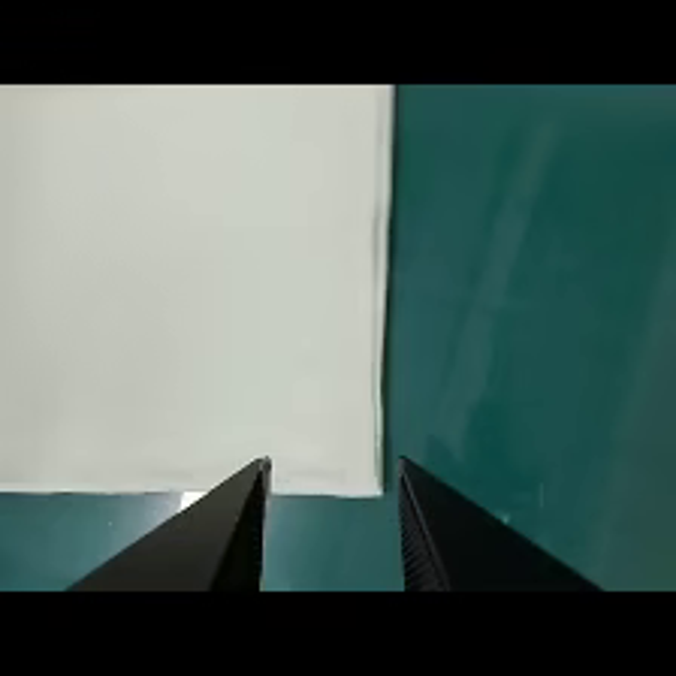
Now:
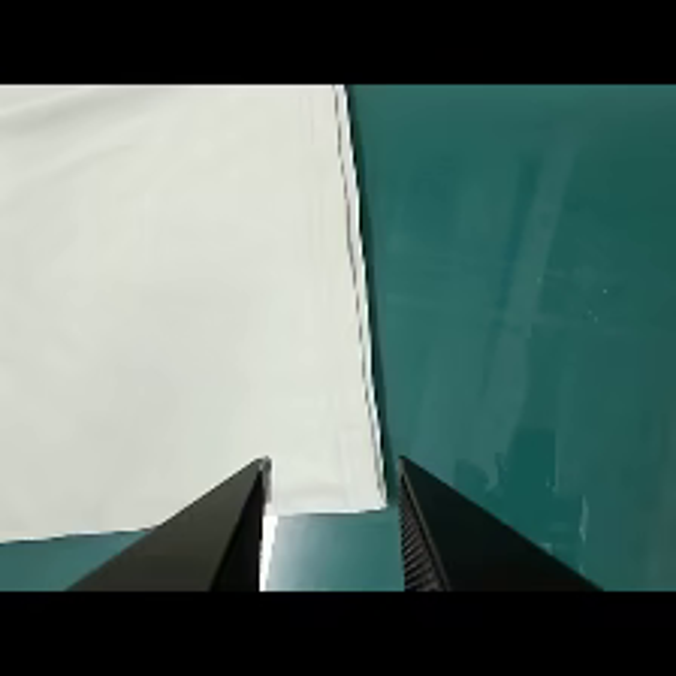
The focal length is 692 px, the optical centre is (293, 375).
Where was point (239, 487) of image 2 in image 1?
on the gripper
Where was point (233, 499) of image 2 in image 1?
on the gripper
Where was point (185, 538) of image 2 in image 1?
on the gripper
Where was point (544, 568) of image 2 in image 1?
on the gripper
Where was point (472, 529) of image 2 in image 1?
on the gripper
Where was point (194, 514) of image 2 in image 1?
on the gripper
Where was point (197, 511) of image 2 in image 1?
on the gripper
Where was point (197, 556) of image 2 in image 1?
on the gripper
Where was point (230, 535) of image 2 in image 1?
on the gripper
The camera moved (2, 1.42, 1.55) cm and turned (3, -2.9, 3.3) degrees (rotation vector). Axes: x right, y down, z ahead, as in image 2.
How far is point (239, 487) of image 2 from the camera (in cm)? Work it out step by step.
In image 1: it moves with the camera, so can't triangulate
Estimated depth ≈ 14.6 cm
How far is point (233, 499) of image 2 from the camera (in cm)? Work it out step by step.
In image 1: it moves with the camera, so can't triangulate
Estimated depth ≈ 13.9 cm
